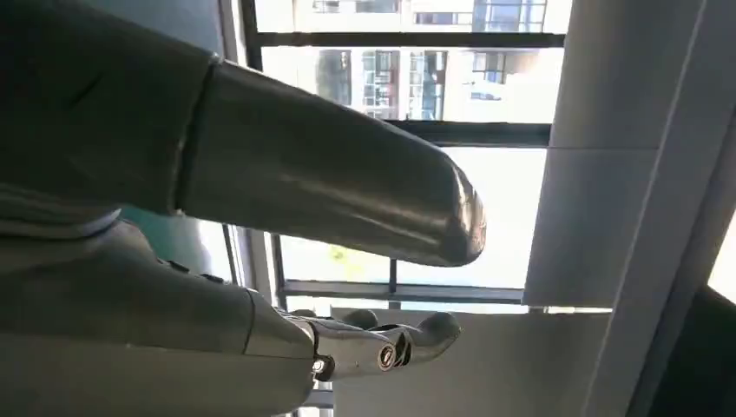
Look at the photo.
Query: Say the depth of pixel x=662, y=248. Answer in m. No need to be exact. Tell me briefly.
Result: Somewhere near 1.6 m.
Query: Where along the depth axis is pixel x=654, y=324, counting from the camera? Answer in m. No need to be exact. Tell me briefly.
Result: About 1.7 m.
Query: Need to know if pixel x=599, y=31 is further from the camera than pixel x=549, y=329. Answer yes or no.
Result: no
